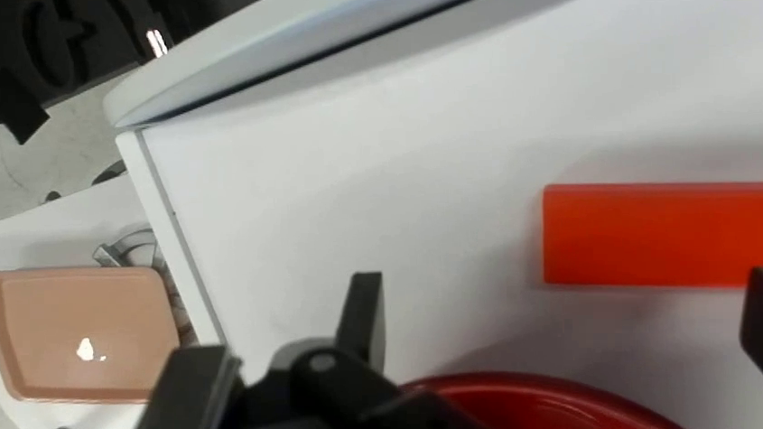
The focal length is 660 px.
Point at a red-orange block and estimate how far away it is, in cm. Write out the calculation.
Position in the image: (711, 237)
Opposite edges: (715, 182), (715, 287)
Span in pixels = 287 - 182 = 105 px
Physical span ≈ 3.1 cm
Distance = focal length · physical span / span in pixels = 660 · 3.1 / 105 = 19.5 cm
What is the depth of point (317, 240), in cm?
23.2
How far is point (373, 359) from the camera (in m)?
0.13
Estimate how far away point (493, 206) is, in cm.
21.8
